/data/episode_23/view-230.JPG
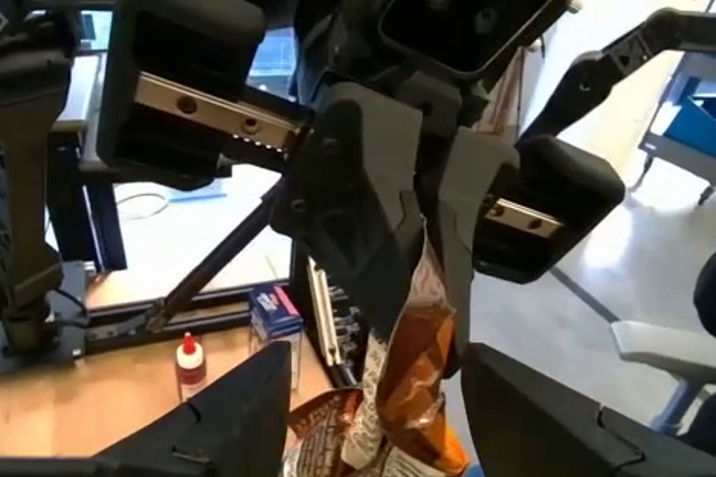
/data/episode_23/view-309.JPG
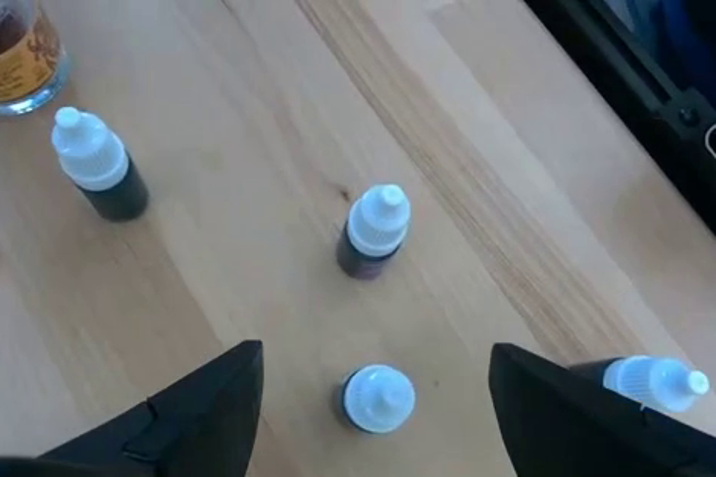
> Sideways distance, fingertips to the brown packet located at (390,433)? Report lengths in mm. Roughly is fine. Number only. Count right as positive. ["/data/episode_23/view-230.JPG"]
4
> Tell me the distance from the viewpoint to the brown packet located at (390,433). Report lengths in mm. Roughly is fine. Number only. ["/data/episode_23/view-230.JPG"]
118
